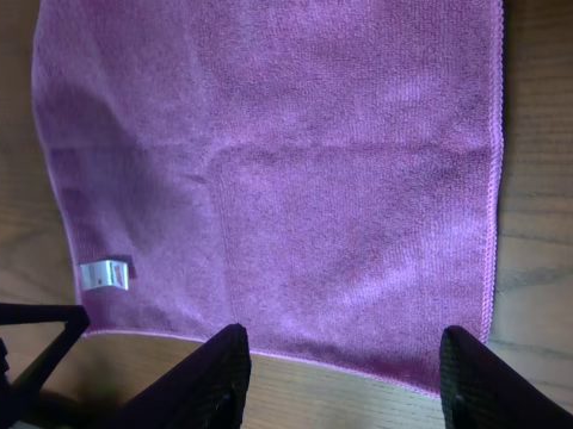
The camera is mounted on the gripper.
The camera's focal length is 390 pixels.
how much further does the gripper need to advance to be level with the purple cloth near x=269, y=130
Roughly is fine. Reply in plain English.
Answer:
About 0.15m along the axis.
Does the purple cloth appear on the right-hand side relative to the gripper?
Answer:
Nope
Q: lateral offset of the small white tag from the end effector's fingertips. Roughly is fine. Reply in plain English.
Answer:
It's 0.19m left.
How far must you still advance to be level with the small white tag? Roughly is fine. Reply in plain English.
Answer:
About 0.18m along the axis.
